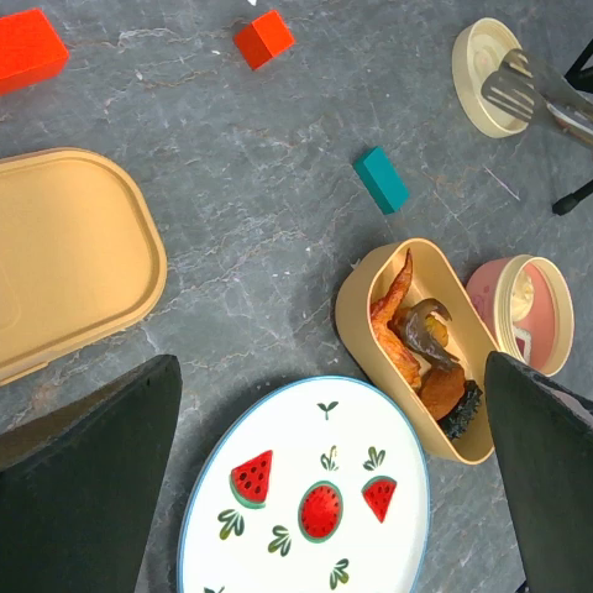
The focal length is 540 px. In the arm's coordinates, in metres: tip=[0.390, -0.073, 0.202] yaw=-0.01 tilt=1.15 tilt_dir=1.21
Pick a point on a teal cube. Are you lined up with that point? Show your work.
Teal cube: at (373, 167)
Spot straight below the gripper: (129, 372)
Offset right in the image ≈ 0.178 m
Offset up in the image ≈ 0.160 m
Image right, in the arm's axes = (cos(yaw), sin(yaw)) = (cos(-0.01), sin(-0.01)) = (1.000, -0.010)
Image up, in the arm's axes = (-sin(yaw), cos(yaw)) = (0.010, 1.000)
Move = offset right * image right + offset up * image up = 0.178 * (1.000, -0.010) + 0.160 * (0.010, 1.000) = (0.180, 0.158) m
Target = tip + move = (0.390, -0.073) + (0.180, 0.158) = (0.570, 0.085) m
Distance to move = sqrt(0.180^2 + 0.158^2) = 0.240 m
Lined up (within 0.02 m)? 0.240 >= 0.02, so no
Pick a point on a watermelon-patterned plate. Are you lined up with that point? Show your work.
Watermelon-patterned plate: at (308, 509)
Spot straight below the gripper: (129, 372)
Offset right in the image ≈ 0.124 m
Offset up in the image ≈ -0.092 m
Image right, in the arm's axes = (cos(yaw), sin(yaw)) = (cos(-0.01), sin(-0.01)) = (1.000, -0.010)
Image up, in the arm's axes = (-sin(yaw), cos(yaw)) = (0.010, 1.000)
Move = offset right * image right + offset up * image up = 0.124 * (1.000, -0.010) + (-0.092) * (0.010, 1.000) = (0.123, -0.093) m
Target = tip + move = (0.390, -0.073) + (0.123, -0.093) = (0.513, -0.166) m
Distance to move = sqrt(0.123^2 + (-0.093)^2) = 0.154 m
Lined up (within 0.02 m)? 0.154 >= 0.02, so no
